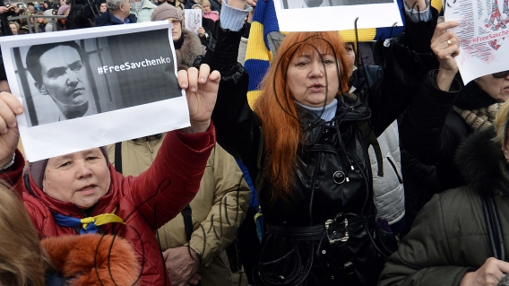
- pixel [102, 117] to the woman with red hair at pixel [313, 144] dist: 0.58 meters
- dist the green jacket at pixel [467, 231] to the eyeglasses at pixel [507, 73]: 0.72 meters
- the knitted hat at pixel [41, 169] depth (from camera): 1.62 meters
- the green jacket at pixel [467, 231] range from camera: 1.63 meters
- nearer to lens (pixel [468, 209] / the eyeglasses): Pixel [468, 209]
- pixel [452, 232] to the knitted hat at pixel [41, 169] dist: 1.03 meters
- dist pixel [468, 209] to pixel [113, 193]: 0.89 meters
